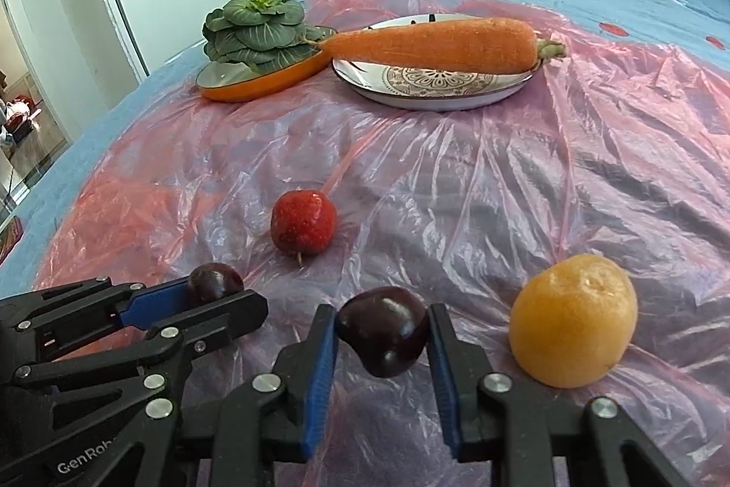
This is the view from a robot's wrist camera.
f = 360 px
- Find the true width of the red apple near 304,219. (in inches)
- 1.4 in
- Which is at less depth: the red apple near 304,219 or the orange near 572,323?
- the orange
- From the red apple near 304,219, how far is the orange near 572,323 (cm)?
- 12.6 cm
